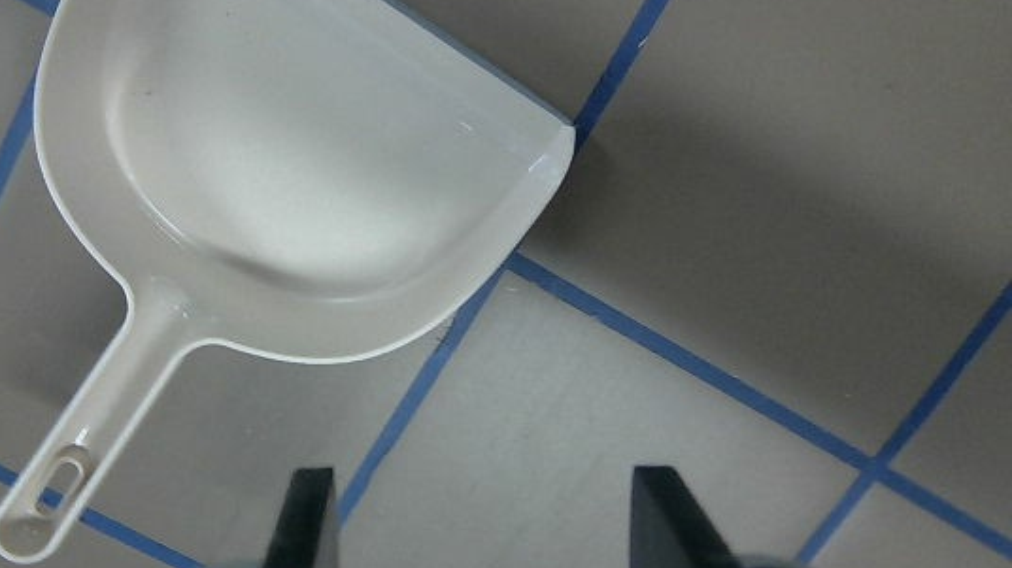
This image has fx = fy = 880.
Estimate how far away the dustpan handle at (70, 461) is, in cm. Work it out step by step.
Real span ≈ 12.9 cm
Edges: (8, 557), (178, 298)
Apparent span = √((178 - 8)² + (557 - 298)²) = 310 px
Depth = focal length × real span / apparent span = 880 × 12.9 / 310 = 36.6 cm
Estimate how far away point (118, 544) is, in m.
0.484
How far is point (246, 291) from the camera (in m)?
0.424
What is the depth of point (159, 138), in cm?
42.0
